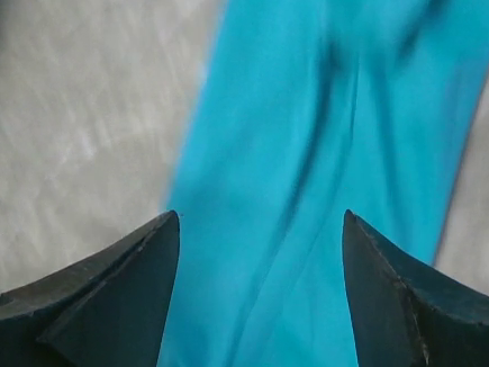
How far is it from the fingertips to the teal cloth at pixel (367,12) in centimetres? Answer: 21.0
